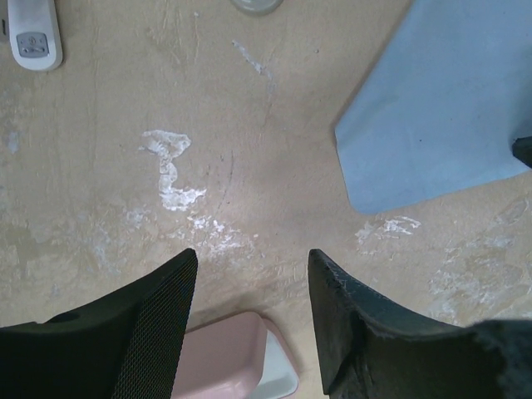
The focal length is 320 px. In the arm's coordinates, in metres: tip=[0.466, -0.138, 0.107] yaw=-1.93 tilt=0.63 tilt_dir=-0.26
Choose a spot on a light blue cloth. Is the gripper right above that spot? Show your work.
Light blue cloth: pixel (429, 129)
Going straight down, the gripper lands at: (266, 213)
Error right in the picture: about 0.109 m
Error up in the picture: about 0.060 m
Picture right, in the arm's axes = (cos(yaw), sin(yaw)) = (cos(-1.93), sin(-1.93)) = (-0.352, -0.936)
Picture up, in the arm's axes = (-sin(yaw), cos(yaw)) = (0.936, -0.352)
Move = error right * picture right + error up * picture up = 0.109 * (-0.352, -0.936) + 0.060 * (0.936, -0.352) = (0.018, -0.123) m
Target = tip + move = (0.466, -0.138) + (0.018, -0.123) = (0.484, -0.261) m
Length of the move = sqrt(0.018^2 + (-0.123)^2) = 0.124 m
Lined up (within 0.02 m)? 0.124 >= 0.02, so no
